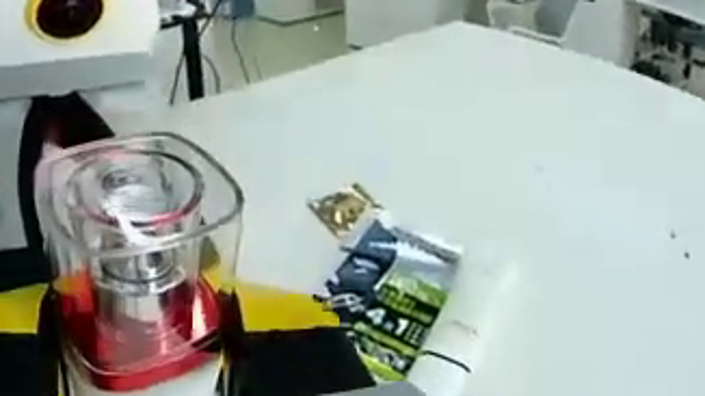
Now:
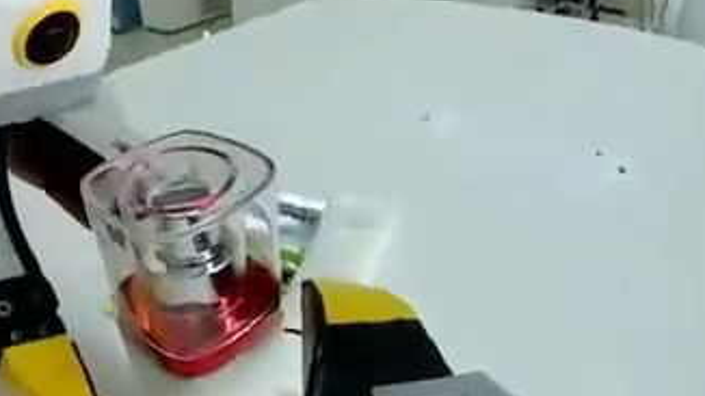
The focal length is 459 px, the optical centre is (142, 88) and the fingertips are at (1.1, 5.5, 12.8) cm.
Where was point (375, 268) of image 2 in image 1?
[495, 315]
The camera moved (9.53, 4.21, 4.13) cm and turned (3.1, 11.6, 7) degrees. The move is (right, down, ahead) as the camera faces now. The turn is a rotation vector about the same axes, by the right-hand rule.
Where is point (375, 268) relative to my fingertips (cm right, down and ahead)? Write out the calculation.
Match in image 1: (495, 315)
Lens distortion: too large to triangulate
Estimated depth: about 25.1 cm
Right of the camera: about 15.0 cm
Down from the camera: about 11.5 cm
Offset = (right, down, depth) - fingertips = (15.0, 11.5, 25.1) - (1.1, 5.5, 12.8) = (13.9, 6.0, 12.3) cm
If I closed now, would that point be between the fingertips? no
